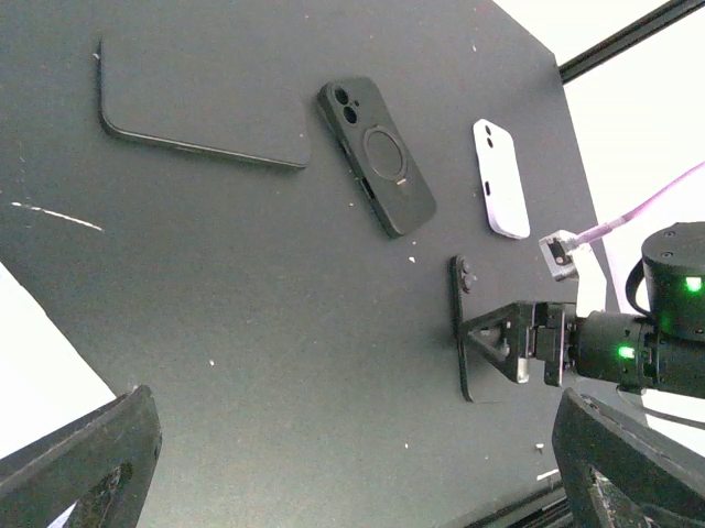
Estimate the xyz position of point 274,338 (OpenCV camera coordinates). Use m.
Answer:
(-0.053, 0.047, 0.292)

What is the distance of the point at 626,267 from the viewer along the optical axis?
2.500 ft

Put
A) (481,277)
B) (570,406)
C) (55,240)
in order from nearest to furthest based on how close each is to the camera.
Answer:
(570,406) → (55,240) → (481,277)

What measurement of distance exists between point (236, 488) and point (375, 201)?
244mm

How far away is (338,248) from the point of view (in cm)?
34.9

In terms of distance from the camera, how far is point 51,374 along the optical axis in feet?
0.677

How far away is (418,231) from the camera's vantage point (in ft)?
1.376

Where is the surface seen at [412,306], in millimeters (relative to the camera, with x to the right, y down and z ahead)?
(52, 34, 387)

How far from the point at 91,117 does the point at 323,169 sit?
6.62 inches

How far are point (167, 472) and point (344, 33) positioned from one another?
0.402 m

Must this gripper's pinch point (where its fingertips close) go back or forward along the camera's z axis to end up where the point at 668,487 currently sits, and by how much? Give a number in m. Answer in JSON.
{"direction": "back", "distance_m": 0.034}

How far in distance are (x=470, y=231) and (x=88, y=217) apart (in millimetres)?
367

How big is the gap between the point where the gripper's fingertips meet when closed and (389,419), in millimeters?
258

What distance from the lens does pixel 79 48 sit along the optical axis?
0.843ft

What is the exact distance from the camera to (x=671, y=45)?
742 mm

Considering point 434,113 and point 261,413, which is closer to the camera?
point 261,413

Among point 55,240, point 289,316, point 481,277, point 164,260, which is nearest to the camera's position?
point 55,240

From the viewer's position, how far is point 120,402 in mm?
83

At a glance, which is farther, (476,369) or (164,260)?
(476,369)

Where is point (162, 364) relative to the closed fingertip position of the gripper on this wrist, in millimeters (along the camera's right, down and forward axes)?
(-108, 21, 147)

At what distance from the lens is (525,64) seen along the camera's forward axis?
2.354ft

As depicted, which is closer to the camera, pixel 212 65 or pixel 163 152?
pixel 163 152

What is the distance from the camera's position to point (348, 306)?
340mm

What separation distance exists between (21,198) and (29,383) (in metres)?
0.093

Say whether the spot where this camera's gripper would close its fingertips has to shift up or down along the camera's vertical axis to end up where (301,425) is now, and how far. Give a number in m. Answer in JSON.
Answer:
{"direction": "down", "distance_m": 0.072}

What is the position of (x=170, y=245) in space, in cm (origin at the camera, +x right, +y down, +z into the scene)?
(-11.1, -1.3, 26.2)

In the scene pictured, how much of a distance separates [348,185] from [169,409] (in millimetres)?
225
